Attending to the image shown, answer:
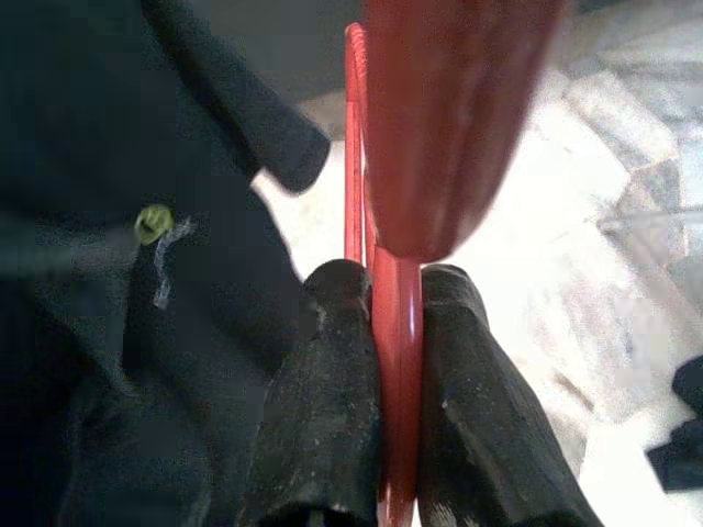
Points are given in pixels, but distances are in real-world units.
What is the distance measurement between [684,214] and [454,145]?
3.103 feet

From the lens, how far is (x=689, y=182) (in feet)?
2.716

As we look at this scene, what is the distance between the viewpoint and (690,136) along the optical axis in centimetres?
87.2

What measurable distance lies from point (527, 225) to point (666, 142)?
1.147 ft

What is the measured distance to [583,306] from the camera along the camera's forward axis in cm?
74.8

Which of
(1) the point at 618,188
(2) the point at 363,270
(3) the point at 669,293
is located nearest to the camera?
(2) the point at 363,270

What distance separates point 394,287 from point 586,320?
30.70 inches

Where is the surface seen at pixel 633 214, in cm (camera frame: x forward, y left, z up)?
(81.4, -53.1, 10.0)

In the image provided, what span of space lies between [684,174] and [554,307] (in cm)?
39.8

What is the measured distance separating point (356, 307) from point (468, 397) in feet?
0.076

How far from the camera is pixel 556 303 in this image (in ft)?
2.483

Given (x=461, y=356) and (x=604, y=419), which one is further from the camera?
(x=604, y=419)

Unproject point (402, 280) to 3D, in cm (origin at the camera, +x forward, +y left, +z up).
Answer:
(6.9, -0.8, -0.2)

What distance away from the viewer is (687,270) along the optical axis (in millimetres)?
755

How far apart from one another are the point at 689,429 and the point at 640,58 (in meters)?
0.814

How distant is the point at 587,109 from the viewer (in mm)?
943

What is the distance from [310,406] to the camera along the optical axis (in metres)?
0.057

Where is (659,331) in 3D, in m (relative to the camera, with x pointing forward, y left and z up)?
(0.713, -0.508, -0.104)

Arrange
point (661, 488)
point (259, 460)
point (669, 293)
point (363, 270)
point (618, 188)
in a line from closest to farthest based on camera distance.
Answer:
point (259, 460) < point (363, 270) < point (661, 488) < point (669, 293) < point (618, 188)

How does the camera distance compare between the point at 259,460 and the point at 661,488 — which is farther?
the point at 661,488

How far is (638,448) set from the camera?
63.8 centimetres

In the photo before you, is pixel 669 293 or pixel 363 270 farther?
pixel 669 293

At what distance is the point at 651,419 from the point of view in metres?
0.653
